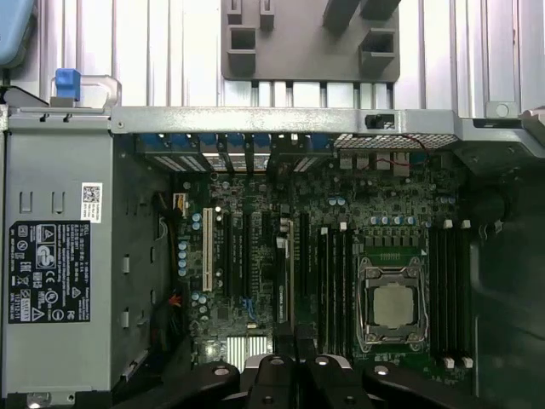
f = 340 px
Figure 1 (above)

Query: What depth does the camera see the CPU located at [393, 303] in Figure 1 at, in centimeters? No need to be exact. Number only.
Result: 36
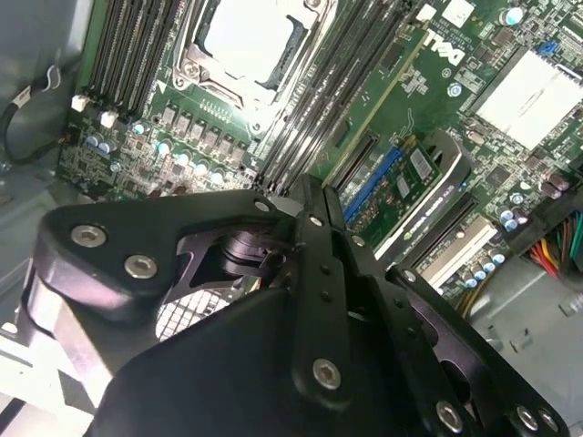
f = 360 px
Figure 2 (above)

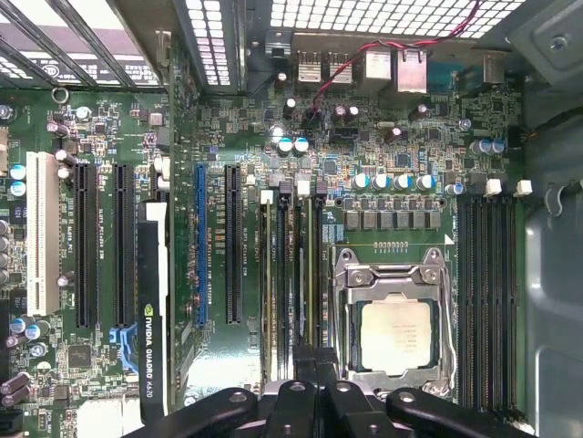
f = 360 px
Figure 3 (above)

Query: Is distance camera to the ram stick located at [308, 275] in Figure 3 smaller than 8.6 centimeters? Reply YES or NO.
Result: NO.
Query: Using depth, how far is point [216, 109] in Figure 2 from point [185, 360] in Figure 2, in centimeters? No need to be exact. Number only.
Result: 20
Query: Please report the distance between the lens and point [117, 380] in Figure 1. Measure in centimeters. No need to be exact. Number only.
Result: 22
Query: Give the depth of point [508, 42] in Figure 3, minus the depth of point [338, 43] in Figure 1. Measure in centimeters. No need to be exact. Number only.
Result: -20
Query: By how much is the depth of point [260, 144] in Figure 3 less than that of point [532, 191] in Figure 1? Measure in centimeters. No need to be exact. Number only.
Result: 7
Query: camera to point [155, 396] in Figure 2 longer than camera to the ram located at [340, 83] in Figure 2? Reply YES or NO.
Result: NO.
